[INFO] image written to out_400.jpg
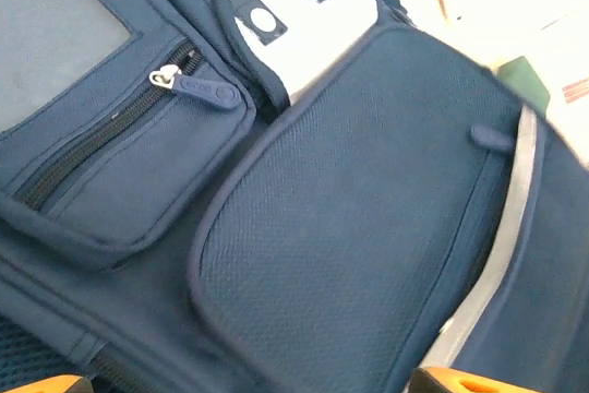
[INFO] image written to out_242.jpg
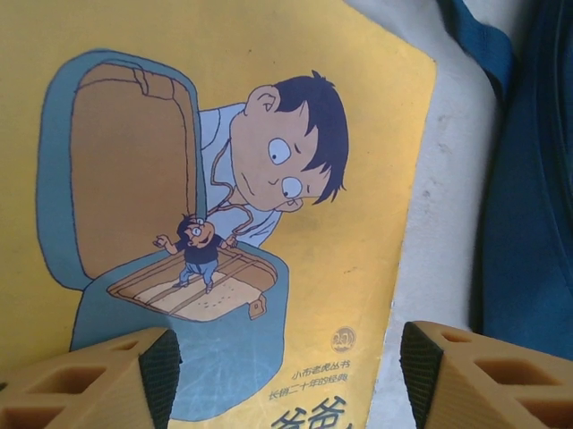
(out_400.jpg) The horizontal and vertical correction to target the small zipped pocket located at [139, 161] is 1.8 in left and 0.8 in up.
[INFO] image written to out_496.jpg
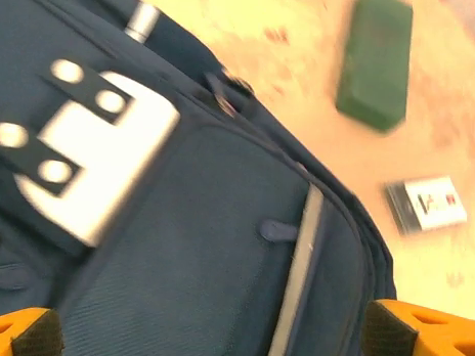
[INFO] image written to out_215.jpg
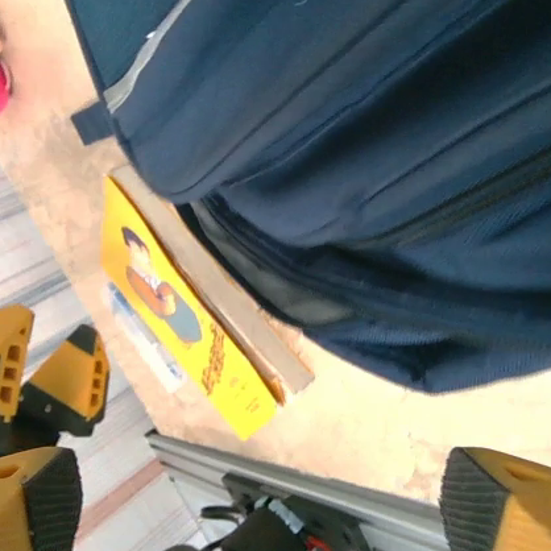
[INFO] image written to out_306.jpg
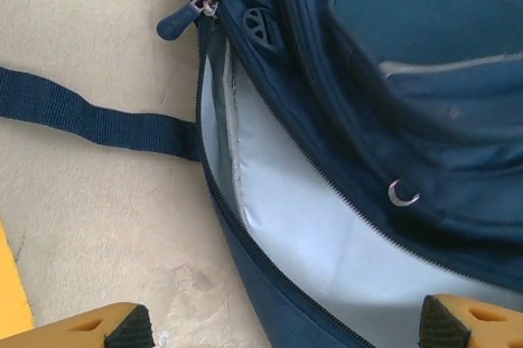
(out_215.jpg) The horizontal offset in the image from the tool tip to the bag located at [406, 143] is 1.6 in right.
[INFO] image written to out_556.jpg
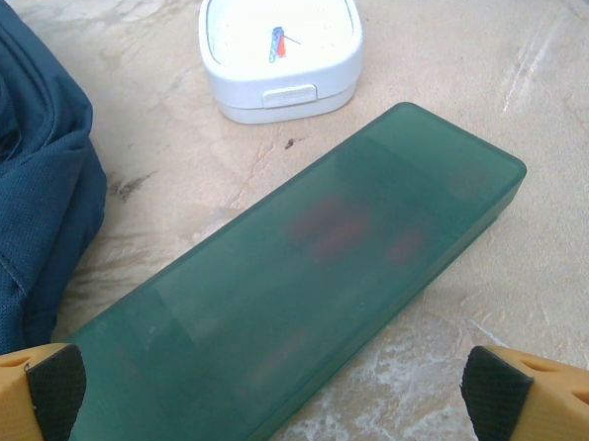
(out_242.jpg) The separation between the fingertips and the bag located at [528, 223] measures 6.0 in.
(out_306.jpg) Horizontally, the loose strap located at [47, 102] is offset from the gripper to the left.
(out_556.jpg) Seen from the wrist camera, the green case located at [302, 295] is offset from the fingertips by 0.4 in right.
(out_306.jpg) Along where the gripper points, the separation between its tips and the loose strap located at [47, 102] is 5.7 in.
